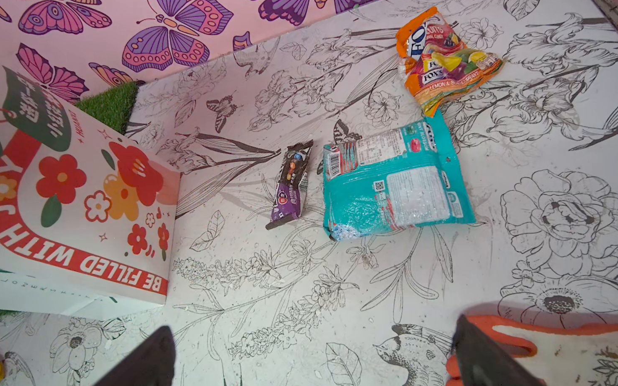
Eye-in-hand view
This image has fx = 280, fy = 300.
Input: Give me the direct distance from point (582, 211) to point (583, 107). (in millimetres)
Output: 126mm
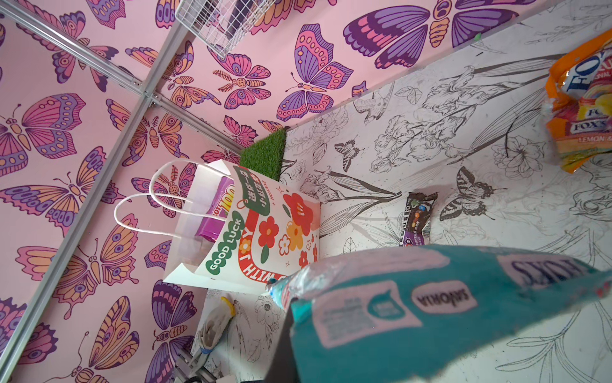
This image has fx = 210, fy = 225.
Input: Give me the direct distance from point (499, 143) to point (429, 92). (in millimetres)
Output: 170mm
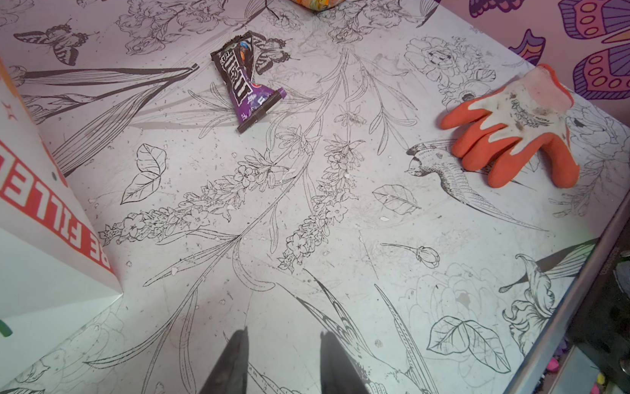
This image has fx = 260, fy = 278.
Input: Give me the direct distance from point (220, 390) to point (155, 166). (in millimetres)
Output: 235mm
